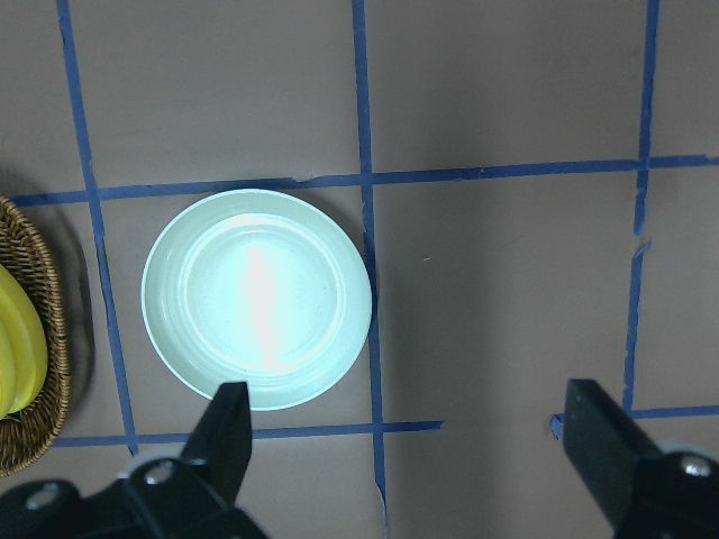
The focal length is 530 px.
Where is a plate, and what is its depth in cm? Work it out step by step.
Pixel: (255, 292)
Edge pixels: (145, 269), (368, 327)
Apparent size = √((368 − 145)² + (327 − 269)²) = 230 px
True size ≈ 19.8 cm
Depth = focal length × true size / apparent size = 530 × 19.8 / 230 = 45.6 cm
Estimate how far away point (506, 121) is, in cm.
44.6
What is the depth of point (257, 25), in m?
0.428
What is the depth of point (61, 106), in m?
0.441
